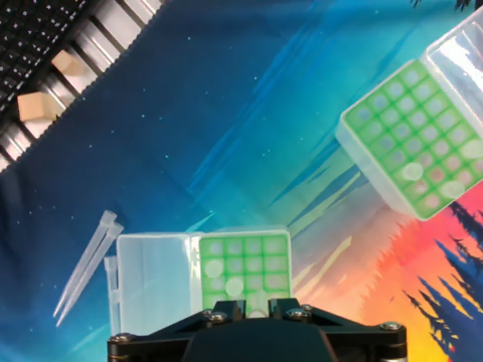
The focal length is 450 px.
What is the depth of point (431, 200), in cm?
41.6
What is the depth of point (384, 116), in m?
0.42
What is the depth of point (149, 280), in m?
0.57
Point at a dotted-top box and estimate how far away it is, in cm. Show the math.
Location: (424, 144)
Endpoints: (379, 87), (462, 193)
Apparent size = √((462 − 379)² + (193 − 87)²) = 135 px
Actual size ≈ 12.0 cm
Depth = focal length × actual size / apparent size = 450 × 12.0 / 135 = 40.0 cm
